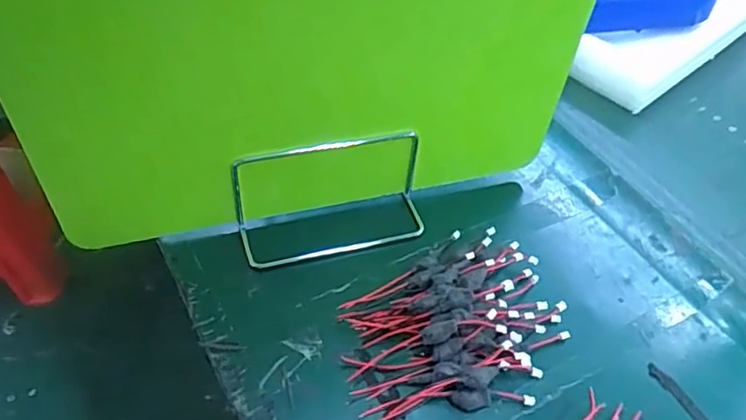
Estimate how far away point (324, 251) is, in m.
0.450
